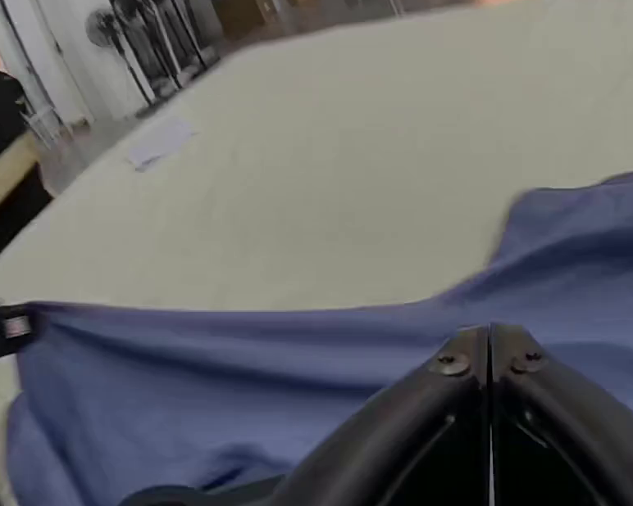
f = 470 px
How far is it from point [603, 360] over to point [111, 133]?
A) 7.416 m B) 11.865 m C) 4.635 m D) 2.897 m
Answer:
C
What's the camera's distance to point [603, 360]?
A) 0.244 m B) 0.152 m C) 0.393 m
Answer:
A
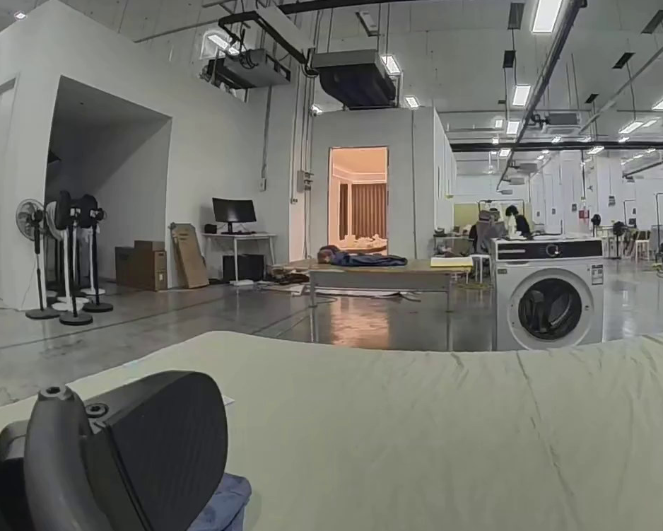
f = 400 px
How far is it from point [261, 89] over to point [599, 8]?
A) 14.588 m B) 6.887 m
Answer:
B
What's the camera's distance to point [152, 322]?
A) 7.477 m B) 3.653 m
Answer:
B
